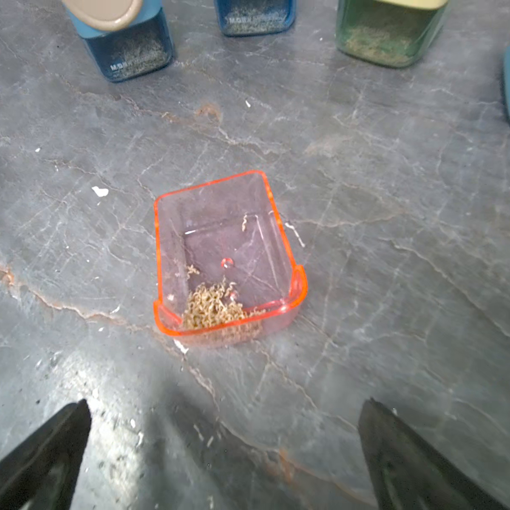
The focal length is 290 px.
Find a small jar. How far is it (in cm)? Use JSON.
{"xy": [121, 29], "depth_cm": 17.3}
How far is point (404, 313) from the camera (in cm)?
12.0
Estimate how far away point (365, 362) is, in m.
0.115
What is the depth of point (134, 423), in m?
0.119
